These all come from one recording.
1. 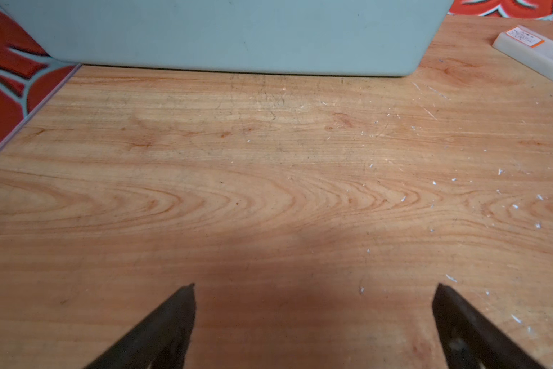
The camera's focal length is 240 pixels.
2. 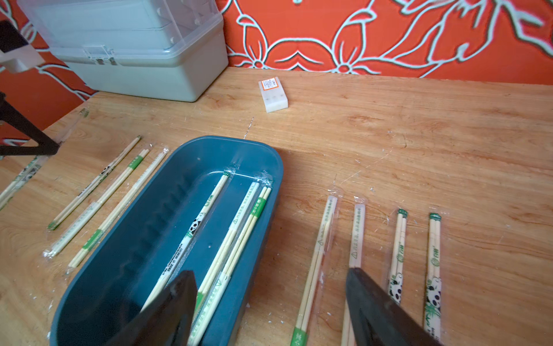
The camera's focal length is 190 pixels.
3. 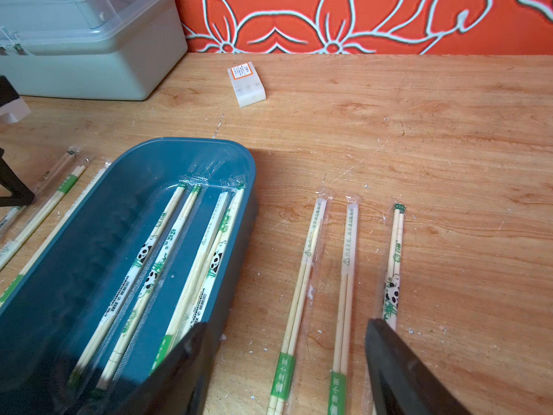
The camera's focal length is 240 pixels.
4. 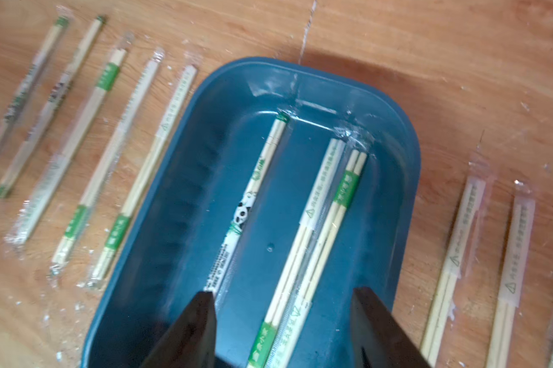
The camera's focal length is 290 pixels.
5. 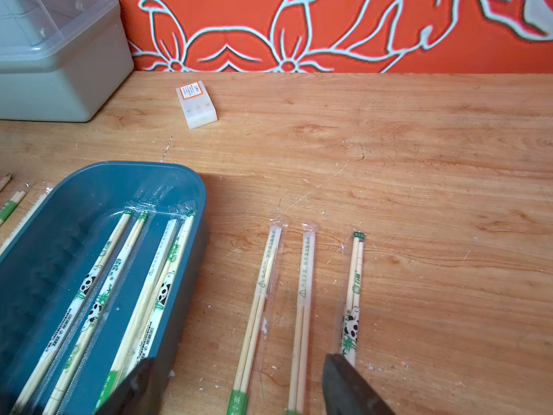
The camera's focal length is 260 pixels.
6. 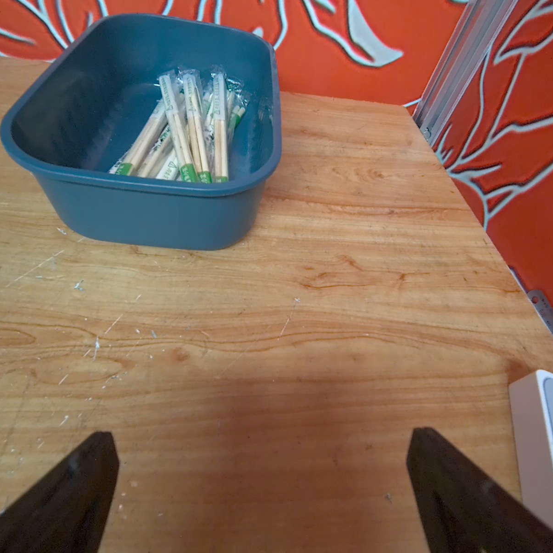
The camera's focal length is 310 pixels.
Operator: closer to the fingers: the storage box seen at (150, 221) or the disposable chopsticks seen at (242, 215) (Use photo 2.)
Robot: The disposable chopsticks.
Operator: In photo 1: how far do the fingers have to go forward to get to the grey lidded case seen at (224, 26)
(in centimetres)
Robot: 17.9 cm.
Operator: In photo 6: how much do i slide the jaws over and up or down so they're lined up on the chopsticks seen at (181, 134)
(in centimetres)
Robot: Left by 7.9 cm and up by 6.4 cm.
